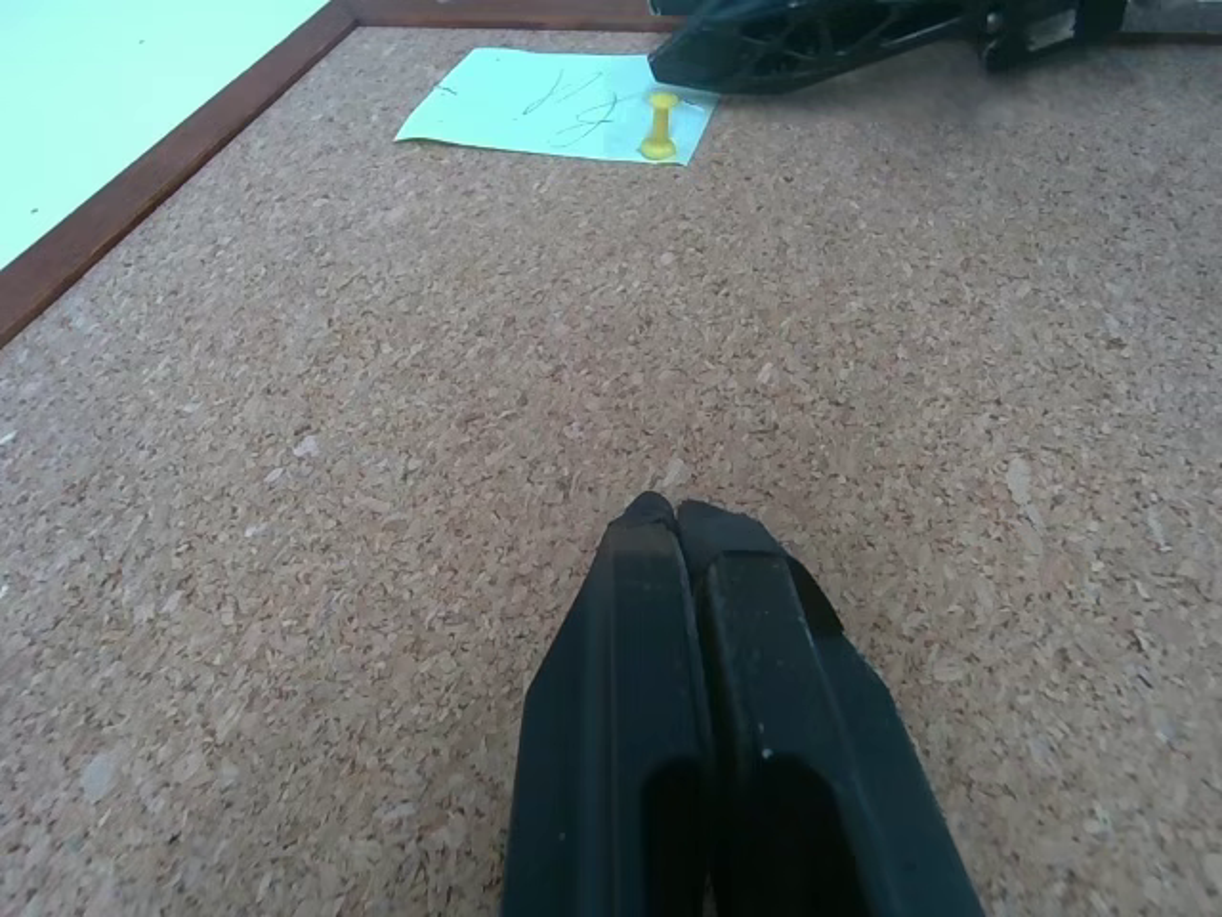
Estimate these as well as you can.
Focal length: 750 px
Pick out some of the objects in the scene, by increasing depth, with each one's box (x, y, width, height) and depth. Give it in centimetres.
1. yellow push pin: [640, 92, 40, 68]; 17.1 cm
2. light blue paper note: [395, 48, 323, 116]; 18.7 cm

